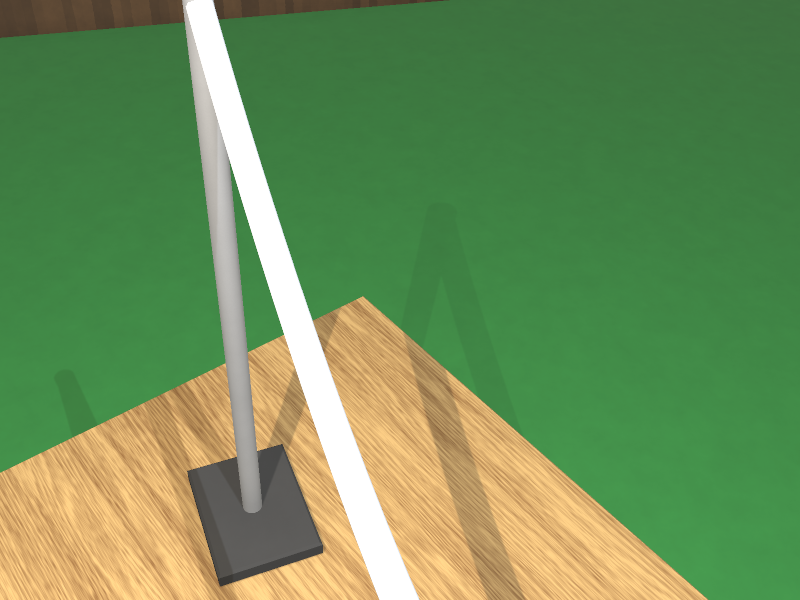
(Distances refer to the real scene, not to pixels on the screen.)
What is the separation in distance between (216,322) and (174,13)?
5.157 ft

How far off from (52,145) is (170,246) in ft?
1.974

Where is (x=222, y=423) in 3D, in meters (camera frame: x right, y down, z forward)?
(-0.156, 0.108, 0.785)

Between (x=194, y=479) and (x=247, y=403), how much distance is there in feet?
0.458

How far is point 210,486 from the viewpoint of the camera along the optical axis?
0.716 metres

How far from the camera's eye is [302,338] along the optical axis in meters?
0.378

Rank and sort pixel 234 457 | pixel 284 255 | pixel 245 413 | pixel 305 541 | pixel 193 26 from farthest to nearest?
pixel 234 457 > pixel 305 541 > pixel 245 413 > pixel 193 26 > pixel 284 255

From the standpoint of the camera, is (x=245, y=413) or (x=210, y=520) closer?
(x=245, y=413)

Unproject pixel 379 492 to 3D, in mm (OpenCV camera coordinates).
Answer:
(-17, 159, 738)

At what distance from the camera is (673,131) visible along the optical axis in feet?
8.939

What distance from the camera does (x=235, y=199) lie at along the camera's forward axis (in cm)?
235.7

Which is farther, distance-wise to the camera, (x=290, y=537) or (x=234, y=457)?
(x=234, y=457)

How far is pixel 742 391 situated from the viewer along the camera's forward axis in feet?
6.274

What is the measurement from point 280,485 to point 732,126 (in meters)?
2.431

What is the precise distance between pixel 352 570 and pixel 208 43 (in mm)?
422

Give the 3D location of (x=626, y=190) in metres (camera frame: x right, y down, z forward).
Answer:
(0.626, -0.303, 2.471)

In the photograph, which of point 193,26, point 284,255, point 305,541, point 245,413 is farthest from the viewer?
point 305,541

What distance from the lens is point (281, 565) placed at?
67.9cm

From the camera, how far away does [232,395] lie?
0.612m

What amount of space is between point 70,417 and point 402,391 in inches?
45.94

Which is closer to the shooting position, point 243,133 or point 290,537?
point 243,133

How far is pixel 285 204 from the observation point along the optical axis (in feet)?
7.711

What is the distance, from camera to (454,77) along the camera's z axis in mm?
2924
